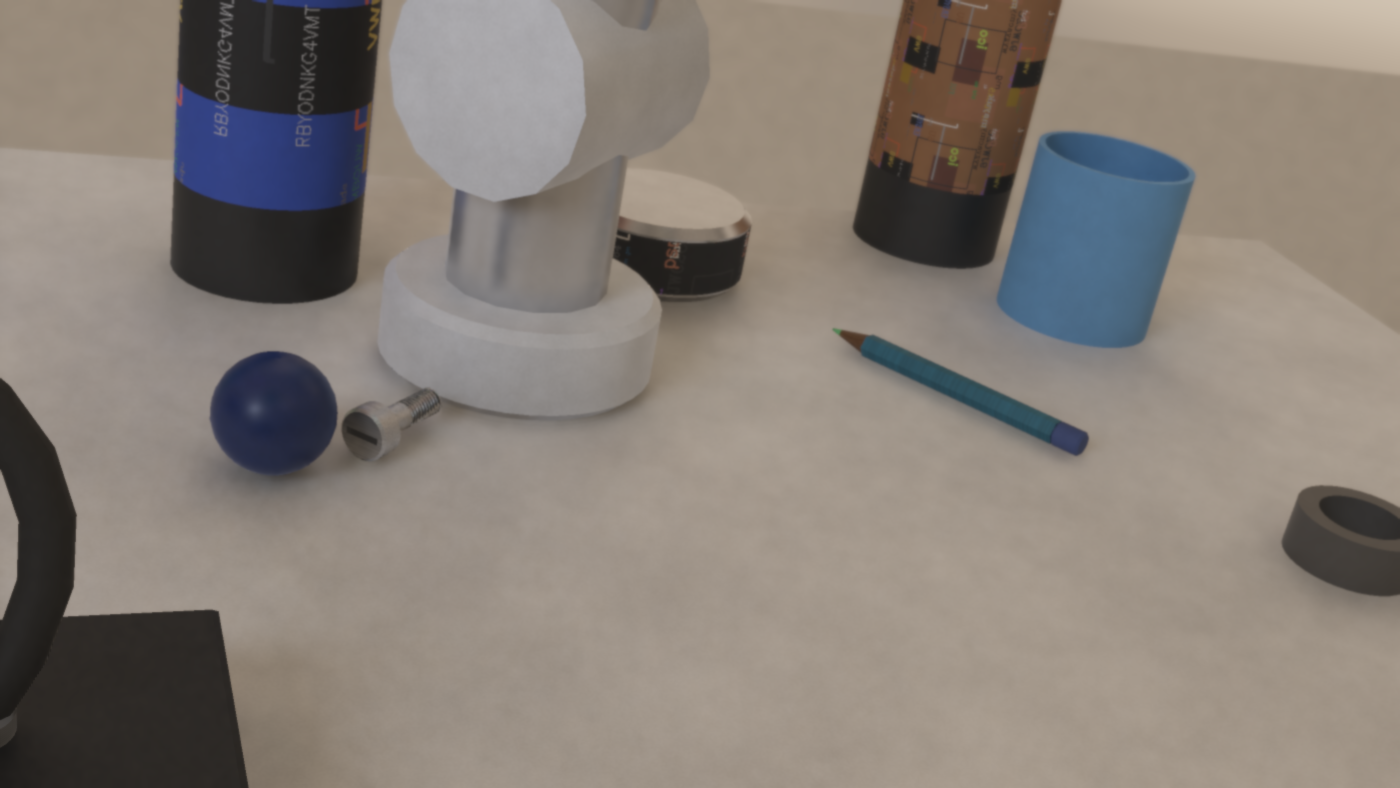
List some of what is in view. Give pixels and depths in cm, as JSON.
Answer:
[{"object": "mug", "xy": [1094, 238], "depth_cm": 75.4}, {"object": "pencil", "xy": [969, 392], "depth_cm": 68.4}]

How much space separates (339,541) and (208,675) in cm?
12.3

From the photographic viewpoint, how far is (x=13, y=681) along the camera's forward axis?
35.5 centimetres

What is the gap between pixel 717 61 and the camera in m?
4.430

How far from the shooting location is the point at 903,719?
1.573ft

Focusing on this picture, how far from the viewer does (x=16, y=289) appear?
2.079 ft

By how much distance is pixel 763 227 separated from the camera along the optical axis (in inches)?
33.39

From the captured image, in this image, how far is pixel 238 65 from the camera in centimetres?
61.9

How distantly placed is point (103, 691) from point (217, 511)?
14.1cm

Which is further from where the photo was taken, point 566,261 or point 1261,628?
point 566,261

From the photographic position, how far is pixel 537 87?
0.556m

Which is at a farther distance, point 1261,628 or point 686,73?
point 686,73

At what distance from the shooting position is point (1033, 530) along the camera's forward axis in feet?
1.965

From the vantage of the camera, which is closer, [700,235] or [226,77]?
[226,77]

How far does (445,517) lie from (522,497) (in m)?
0.031

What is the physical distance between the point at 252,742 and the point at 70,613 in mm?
75

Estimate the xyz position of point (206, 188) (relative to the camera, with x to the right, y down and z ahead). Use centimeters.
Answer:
(-19.2, -8.0, 64.4)

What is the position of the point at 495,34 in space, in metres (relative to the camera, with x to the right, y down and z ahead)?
(-0.069, -0.121, 0.557)
